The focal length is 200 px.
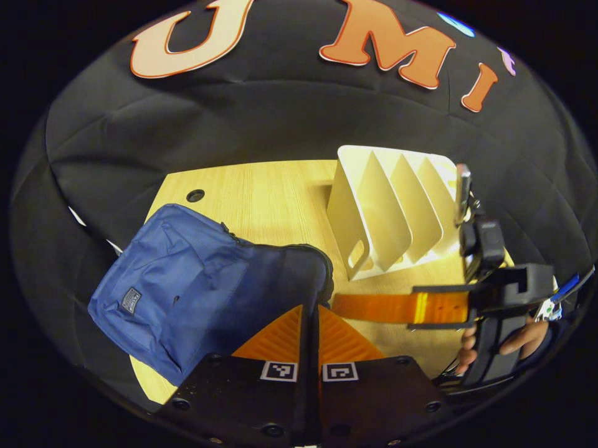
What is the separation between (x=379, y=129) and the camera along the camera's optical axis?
524mm

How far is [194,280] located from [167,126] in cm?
46.3

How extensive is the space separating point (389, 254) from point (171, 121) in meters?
0.650

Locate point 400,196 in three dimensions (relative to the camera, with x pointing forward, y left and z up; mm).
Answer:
(434, -244, 78)

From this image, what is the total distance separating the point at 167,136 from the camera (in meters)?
0.420

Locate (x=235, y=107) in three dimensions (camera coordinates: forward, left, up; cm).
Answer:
(40.4, 16.3, 33.6)

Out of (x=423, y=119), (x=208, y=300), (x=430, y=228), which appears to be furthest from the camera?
(x=423, y=119)

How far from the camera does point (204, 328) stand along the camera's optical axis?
218mm

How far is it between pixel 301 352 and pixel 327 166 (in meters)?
0.637

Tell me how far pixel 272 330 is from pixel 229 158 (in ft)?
1.946

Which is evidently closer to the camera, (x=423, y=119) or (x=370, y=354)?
(x=370, y=354)

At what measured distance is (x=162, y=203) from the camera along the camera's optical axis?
491mm

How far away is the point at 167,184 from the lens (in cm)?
53.9

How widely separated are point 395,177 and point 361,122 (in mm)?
225

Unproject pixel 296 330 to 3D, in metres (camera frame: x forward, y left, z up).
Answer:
(0.105, 0.002, -0.073)

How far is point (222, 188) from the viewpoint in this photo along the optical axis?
0.541 m

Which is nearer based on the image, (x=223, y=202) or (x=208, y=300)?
(x=208, y=300)

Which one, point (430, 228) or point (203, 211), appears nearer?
point (430, 228)

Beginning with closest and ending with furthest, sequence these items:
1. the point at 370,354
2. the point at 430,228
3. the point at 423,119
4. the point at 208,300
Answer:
the point at 370,354 < the point at 208,300 < the point at 430,228 < the point at 423,119

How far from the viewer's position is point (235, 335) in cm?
21.9

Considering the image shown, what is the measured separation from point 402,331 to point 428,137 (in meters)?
0.689

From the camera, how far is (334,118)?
0.481 meters

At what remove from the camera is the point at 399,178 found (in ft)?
1.394
